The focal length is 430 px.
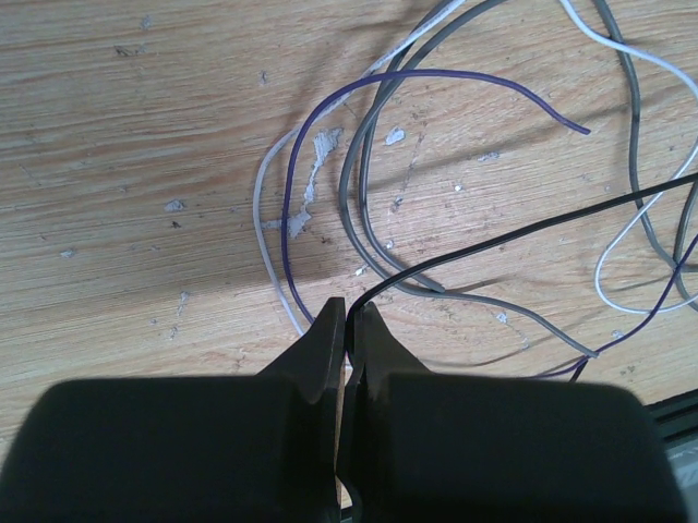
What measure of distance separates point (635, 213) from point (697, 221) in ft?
0.144

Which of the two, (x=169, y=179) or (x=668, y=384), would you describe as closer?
(x=169, y=179)

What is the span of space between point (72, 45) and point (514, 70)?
132 millimetres

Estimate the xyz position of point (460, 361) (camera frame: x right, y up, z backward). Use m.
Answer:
(0.055, -0.049, -0.209)

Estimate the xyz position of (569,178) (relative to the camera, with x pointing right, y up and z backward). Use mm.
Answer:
(90, 34, -173)

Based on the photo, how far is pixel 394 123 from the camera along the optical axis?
0.464ft

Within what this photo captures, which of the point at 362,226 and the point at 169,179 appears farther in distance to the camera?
the point at 362,226

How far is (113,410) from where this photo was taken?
3.3 cm

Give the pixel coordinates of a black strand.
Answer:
(497, 240)

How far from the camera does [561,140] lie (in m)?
0.163

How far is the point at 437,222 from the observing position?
0.166m

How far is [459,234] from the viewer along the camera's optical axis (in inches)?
6.75

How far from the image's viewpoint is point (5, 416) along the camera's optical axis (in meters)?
0.154

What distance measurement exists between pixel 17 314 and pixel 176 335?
0.049 metres

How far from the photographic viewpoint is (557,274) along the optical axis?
0.199m

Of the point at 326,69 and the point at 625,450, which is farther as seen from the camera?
the point at 326,69

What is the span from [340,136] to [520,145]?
0.229 ft

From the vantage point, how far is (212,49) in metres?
0.116
